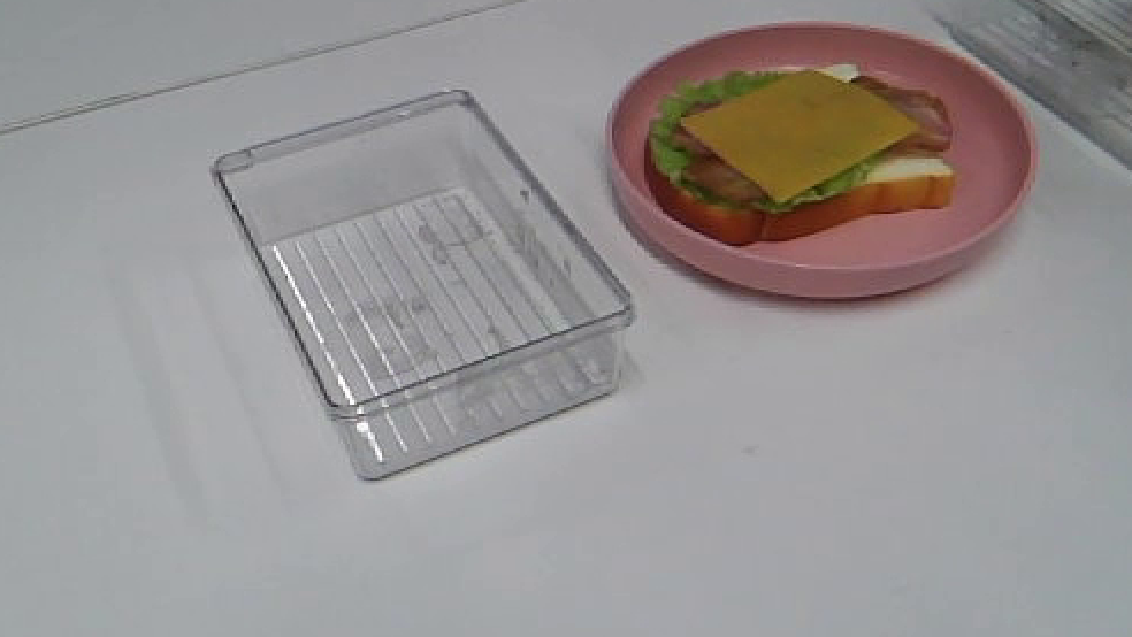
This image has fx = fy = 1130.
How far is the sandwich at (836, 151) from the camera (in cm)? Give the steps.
Actual size ~ 15.0 cm
Opposite edges: (644, 164), (948, 145)
Size in pixels = sqrt((948 - 644)**2 + (164 - 145)**2) = 305 px
Depth = focal length * actual size / size in pixels = 1130 * 15.0 / 305 = 55.6 cm
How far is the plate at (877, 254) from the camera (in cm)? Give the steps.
Actual size ~ 20.4 cm
Opposite edges: (610, 160), (1036, 160)
Size in pixels = 1036 - 610 = 426 px
Depth = focal length * actual size / size in pixels = 1130 * 20.4 / 426 = 54.1 cm
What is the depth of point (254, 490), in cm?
47.0
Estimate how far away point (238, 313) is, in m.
0.54
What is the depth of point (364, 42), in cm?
70.2
